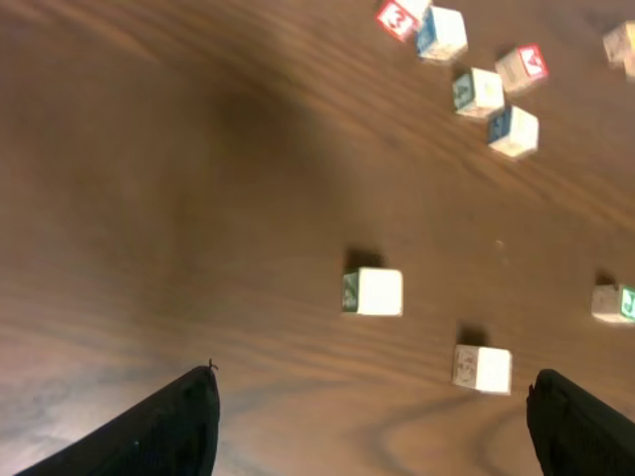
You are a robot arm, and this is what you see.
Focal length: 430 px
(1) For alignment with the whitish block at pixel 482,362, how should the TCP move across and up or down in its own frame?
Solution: right 7.8 cm, down 14.5 cm
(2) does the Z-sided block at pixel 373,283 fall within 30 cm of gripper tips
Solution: yes
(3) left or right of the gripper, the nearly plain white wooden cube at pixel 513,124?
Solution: right
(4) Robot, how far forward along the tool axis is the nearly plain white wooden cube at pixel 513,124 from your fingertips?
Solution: roughly 30.2 cm
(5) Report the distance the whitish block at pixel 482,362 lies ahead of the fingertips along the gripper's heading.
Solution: roughly 16.9 cm
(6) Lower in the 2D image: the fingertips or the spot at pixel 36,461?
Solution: the spot at pixel 36,461
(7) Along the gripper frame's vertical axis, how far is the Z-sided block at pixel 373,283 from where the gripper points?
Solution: down 7.8 cm
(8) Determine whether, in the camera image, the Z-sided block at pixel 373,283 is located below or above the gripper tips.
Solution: above
